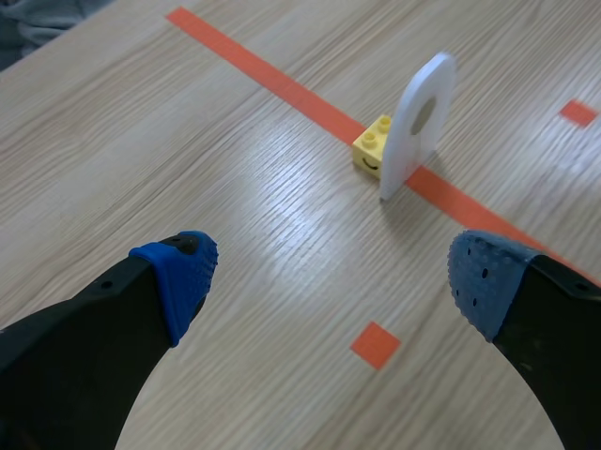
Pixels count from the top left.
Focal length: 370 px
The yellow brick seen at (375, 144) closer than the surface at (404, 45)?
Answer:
Yes
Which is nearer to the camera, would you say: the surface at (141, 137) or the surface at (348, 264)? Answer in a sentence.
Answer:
The surface at (348, 264) is nearer.
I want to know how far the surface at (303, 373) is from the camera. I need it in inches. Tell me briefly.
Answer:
About 7.6 inches.
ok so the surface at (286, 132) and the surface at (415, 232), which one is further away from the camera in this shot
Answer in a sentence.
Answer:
The surface at (286, 132) is the more distant one.
